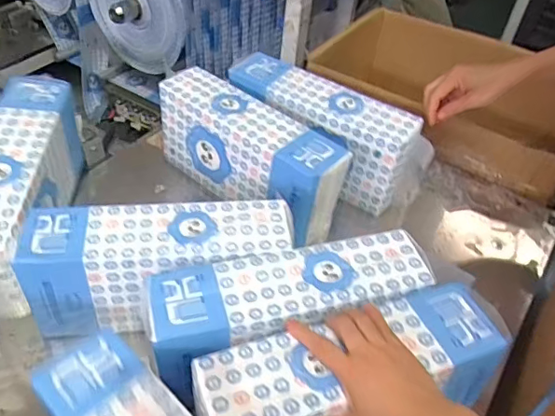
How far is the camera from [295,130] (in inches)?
30.82

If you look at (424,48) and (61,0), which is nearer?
(424,48)

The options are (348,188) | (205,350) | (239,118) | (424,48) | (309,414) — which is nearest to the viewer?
(309,414)

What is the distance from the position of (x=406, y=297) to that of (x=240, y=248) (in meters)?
0.20

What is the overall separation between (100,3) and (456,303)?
177.8cm

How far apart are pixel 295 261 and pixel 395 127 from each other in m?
0.32

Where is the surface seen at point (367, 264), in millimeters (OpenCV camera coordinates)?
(104, 65, 609)

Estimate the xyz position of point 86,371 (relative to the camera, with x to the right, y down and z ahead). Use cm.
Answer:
(-18.1, 15.5, 48.2)

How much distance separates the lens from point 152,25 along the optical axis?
181.2 centimetres

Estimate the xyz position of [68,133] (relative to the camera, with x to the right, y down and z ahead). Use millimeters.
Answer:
(-319, -113, 776)

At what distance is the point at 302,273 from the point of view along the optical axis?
0.59m

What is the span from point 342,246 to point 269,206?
10.6 cm

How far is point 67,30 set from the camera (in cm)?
214.3

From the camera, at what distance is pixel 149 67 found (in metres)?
1.96

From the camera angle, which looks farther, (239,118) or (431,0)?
(431,0)

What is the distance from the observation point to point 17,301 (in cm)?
64.9

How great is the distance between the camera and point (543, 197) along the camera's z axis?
92.9 centimetres

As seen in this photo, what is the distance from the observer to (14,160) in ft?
2.17

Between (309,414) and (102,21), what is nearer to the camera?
(309,414)

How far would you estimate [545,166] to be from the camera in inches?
36.01

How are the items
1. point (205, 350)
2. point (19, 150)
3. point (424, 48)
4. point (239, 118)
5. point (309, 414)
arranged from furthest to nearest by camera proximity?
1. point (424, 48)
2. point (239, 118)
3. point (19, 150)
4. point (205, 350)
5. point (309, 414)

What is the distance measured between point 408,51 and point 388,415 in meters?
1.00

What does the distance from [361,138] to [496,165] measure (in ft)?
1.00
